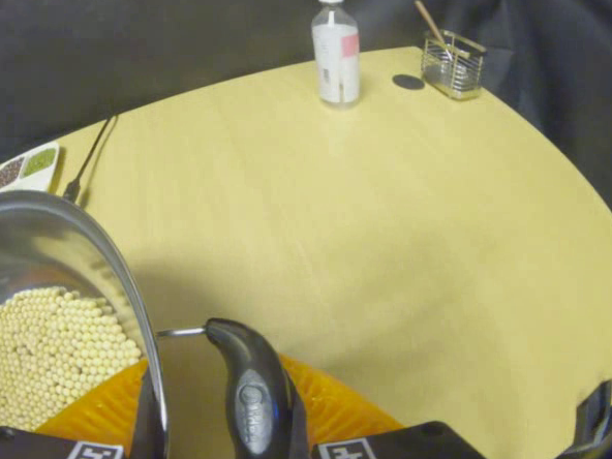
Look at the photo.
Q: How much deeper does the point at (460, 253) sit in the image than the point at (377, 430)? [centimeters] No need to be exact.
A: ~23 cm
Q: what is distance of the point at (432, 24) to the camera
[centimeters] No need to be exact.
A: ~42 cm
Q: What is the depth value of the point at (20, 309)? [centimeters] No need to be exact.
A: ~17 cm
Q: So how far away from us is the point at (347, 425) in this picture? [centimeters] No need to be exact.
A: ~9 cm
